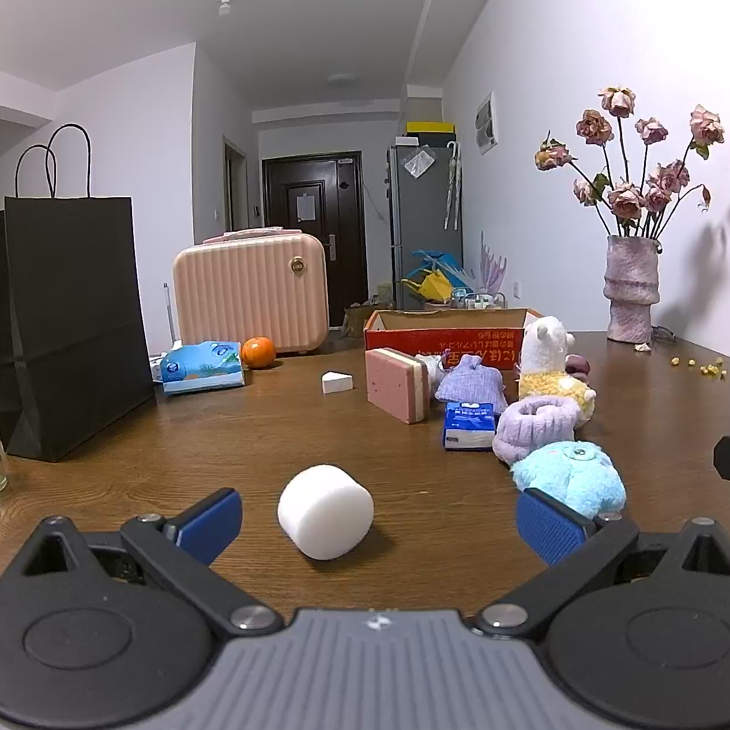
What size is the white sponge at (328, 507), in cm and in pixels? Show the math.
Physical size: about 5.7 cm
Edges: (293, 543), (355, 481)
Size in pixels = sqrt((355 - 293)^2 + (543 - 481)^2) = 88 px
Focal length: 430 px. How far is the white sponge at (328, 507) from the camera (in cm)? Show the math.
Depth = focal length * physical size / size in pixels = 430 * 5.7 / 88 = 27.9 cm
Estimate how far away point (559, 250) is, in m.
1.64
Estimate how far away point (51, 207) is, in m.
0.39
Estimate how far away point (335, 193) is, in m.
4.75
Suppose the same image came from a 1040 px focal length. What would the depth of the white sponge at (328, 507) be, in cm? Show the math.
Depth = focal length * physical size / size in pixels = 1040 * 5.7 / 88 = 67.4 cm
